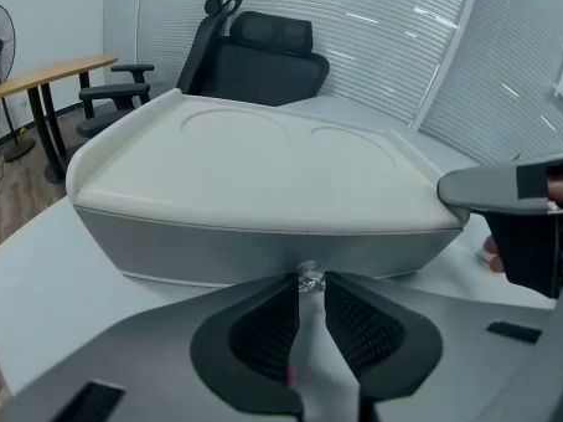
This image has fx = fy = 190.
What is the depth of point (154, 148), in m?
0.09
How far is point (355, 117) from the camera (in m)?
0.56
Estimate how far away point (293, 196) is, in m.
0.09
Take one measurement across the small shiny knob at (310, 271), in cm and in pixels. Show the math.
True size ≈ 1.6 cm
Edge pixels: (309, 260), (313, 291)
Size in the image = √((313 − 309)² + (291 − 260)²) = 31 px
